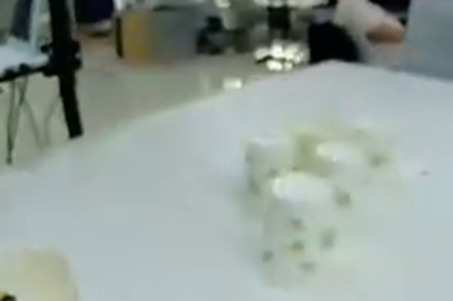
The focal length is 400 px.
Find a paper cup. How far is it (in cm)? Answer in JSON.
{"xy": [303, 215], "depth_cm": 28.7}
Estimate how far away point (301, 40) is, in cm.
533.3
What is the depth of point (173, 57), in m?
5.416
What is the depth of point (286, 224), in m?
0.293
